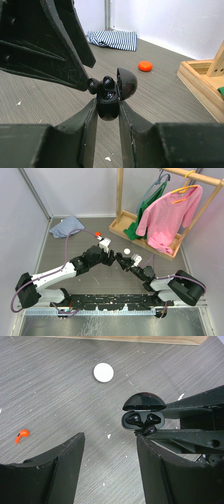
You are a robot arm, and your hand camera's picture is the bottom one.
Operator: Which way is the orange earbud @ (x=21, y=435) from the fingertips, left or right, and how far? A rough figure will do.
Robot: Best guess: 18 cm to the left.
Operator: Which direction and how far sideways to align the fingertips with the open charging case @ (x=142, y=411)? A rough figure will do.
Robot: 4 cm to the right, more or less.
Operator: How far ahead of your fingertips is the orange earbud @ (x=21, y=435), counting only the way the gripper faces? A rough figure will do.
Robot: Around 7 cm to go.
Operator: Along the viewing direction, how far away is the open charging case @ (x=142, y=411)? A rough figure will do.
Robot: Somewhere near 15 cm.
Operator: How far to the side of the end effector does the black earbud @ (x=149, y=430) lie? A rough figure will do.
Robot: For the black earbud @ (x=149, y=430): 4 cm to the right.
